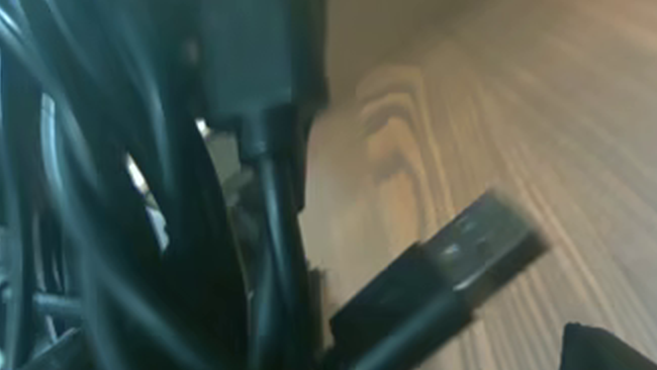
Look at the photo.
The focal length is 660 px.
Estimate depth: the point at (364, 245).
Roughly 0.627 meters.

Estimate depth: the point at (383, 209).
Roughly 0.650 meters.

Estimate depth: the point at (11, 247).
Roughly 0.113 meters.

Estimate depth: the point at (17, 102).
Roughly 0.111 meters.

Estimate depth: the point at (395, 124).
Roughly 0.770 meters.

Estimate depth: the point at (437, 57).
Roughly 0.814 meters.

